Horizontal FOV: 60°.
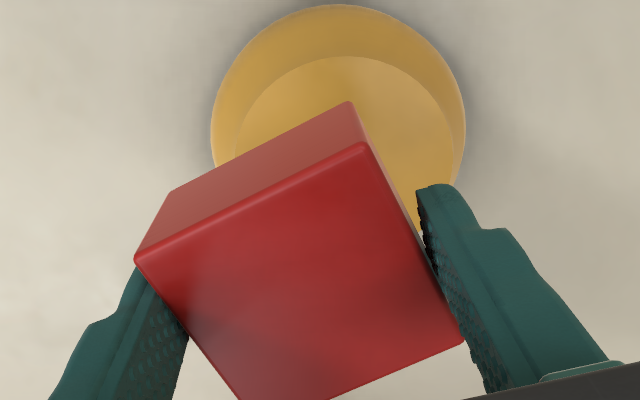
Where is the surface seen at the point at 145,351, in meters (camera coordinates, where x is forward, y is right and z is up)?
(0.116, -0.037, -0.032)

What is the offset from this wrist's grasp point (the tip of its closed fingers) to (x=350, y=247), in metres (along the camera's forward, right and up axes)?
(-0.027, 0.012, 0.003)

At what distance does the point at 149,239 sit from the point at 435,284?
0.224ft

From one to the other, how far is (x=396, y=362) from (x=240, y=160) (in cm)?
6.7

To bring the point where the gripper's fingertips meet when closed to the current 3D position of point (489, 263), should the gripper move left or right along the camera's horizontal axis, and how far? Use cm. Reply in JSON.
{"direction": "right", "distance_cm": 3.8}

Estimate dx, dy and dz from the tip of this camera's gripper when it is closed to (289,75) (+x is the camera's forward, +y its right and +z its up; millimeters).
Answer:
(59, -7, 61)

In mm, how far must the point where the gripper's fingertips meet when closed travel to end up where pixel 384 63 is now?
93

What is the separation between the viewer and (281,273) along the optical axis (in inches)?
5.01

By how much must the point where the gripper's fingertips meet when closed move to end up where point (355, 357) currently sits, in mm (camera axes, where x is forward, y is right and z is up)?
(-14, 14, -26)

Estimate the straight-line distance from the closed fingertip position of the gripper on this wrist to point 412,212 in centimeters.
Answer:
9.5

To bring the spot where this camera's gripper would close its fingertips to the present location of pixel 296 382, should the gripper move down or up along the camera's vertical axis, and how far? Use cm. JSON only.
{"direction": "down", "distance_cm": 3.3}

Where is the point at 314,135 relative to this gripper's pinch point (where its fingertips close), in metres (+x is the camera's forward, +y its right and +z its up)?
(-0.015, 0.004, 0.030)

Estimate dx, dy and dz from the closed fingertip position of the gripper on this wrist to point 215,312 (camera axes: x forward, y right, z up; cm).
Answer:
(-2.1, -2.0, -1.3)

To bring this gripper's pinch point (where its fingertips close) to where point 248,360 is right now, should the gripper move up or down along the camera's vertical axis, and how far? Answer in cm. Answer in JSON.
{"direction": "down", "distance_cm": 2.6}

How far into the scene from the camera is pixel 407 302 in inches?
5.19

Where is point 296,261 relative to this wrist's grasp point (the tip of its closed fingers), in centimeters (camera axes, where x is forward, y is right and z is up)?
(-2.6, 0.0, 0.0)

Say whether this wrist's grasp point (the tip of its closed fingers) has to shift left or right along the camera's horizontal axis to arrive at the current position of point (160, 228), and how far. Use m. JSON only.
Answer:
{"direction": "left", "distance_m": 0.033}

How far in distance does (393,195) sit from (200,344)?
60mm

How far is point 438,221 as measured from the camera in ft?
0.418

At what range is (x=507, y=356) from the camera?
8.5 cm
